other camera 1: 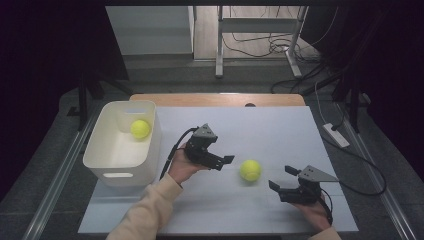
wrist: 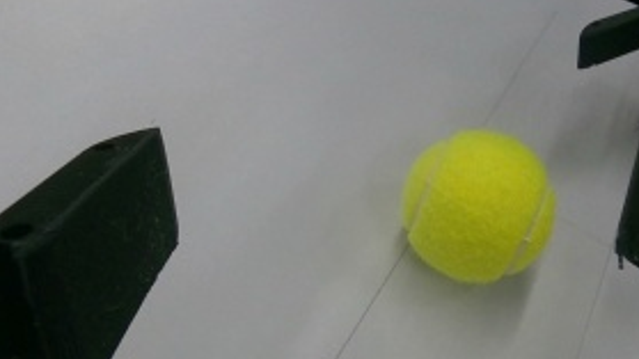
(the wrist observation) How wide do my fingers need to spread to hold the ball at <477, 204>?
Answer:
Roughly 2.5 inches
